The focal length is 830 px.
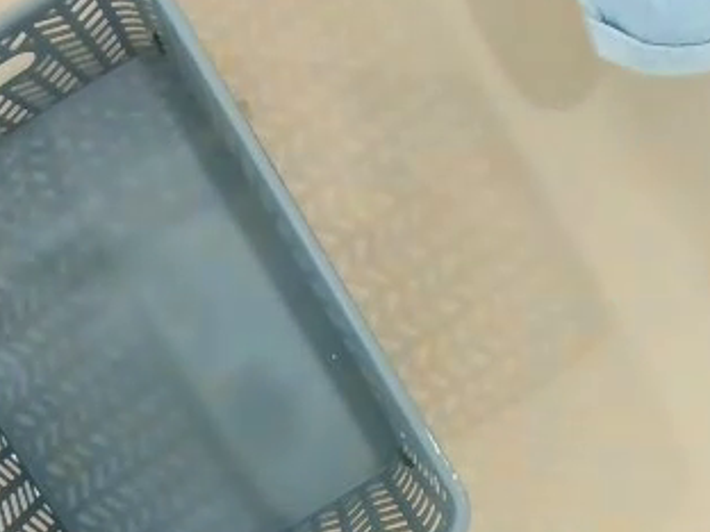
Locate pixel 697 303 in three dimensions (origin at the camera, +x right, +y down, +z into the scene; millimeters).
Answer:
(215, 22, 486)

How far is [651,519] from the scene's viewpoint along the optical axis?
1.600 ft

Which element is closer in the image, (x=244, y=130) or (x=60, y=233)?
(x=244, y=130)

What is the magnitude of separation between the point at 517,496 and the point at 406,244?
0.167m

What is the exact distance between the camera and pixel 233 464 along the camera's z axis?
459mm

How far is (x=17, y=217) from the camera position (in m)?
0.445

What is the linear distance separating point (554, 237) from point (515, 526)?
17.6 cm

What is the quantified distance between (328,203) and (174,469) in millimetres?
177

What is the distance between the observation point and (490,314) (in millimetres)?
475

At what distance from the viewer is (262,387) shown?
1.507ft

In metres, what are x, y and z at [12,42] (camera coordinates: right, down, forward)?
(-0.155, -0.104, 0.345)

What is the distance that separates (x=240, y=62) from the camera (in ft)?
1.505

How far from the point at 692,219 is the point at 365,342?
258 millimetres

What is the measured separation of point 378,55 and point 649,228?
193 mm

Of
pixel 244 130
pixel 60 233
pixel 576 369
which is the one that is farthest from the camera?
pixel 576 369

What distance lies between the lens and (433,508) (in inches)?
14.71

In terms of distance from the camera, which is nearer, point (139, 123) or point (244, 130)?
point (244, 130)

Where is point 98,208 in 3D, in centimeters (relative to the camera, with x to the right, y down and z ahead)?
(-14.4, -3.4, 44.8)

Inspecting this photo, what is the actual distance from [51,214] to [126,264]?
0.053m

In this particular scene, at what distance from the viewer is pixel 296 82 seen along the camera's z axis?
462 mm

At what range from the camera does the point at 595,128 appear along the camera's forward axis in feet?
1.565

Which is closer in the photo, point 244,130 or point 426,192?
point 244,130

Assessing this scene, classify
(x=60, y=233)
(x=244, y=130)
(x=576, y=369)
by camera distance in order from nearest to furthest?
1. (x=244, y=130)
2. (x=60, y=233)
3. (x=576, y=369)
